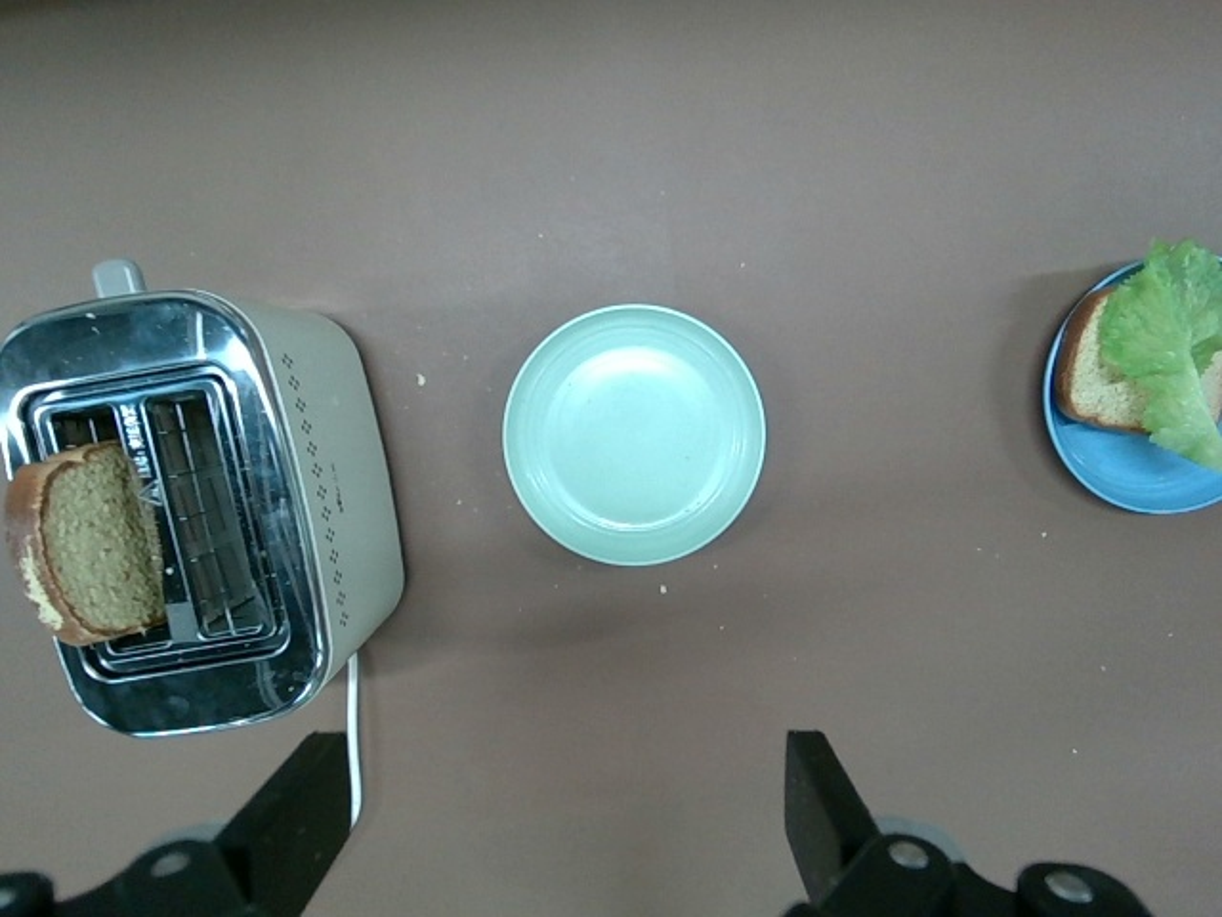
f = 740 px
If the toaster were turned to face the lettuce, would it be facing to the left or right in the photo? Right.
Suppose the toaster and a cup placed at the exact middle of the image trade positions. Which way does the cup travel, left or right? Left.
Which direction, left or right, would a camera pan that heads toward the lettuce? Right.
